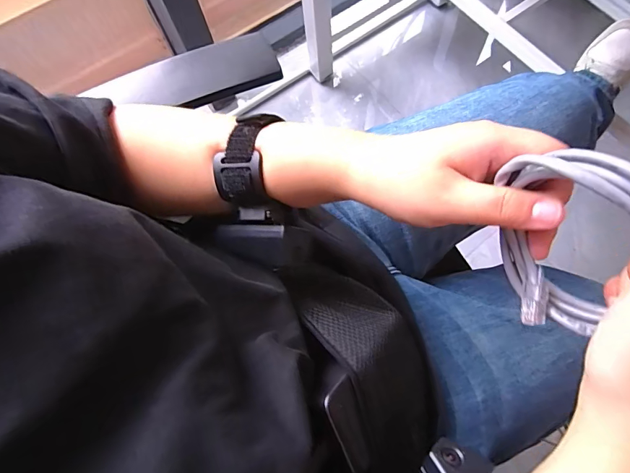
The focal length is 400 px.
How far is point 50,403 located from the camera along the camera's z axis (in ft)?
0.498

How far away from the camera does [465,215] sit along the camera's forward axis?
20.7 centimetres

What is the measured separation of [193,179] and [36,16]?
1.107 meters

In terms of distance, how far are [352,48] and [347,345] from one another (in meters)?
1.121

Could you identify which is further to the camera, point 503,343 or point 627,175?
point 503,343

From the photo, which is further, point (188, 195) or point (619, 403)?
point (188, 195)

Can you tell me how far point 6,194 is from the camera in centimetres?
19.8

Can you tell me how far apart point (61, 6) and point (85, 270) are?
118.9 centimetres

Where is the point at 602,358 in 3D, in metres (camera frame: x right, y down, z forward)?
(0.120, 0.050, 0.159)

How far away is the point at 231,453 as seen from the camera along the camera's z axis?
17.5 cm

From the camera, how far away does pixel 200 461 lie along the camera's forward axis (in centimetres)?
16.6

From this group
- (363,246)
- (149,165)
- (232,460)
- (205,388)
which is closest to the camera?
(232,460)

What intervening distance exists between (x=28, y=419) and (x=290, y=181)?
0.171 m

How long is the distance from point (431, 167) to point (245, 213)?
0.144m

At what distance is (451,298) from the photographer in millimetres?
411

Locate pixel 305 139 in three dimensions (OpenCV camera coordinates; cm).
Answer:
(-0.5, -6.2, 25.7)

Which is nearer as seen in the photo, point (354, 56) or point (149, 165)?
point (149, 165)

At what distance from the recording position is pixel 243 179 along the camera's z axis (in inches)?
10.57

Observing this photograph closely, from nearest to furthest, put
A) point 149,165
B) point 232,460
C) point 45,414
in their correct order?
point 45,414 < point 232,460 < point 149,165

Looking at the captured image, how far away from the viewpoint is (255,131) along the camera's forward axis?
27.0 centimetres

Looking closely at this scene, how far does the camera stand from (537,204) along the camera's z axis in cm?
19.3

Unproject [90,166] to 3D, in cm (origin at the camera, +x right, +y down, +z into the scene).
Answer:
(-14.0, -4.5, 26.6)

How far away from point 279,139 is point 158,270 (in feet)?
0.368
